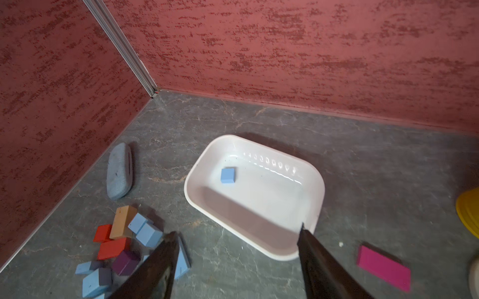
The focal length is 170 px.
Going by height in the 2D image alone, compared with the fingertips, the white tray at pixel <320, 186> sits higher.
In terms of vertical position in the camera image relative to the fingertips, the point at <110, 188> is further up.
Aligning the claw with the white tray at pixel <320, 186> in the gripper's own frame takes 14.2 cm right and 9.6 cm down.
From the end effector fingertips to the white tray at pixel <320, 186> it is 24.0 cm.
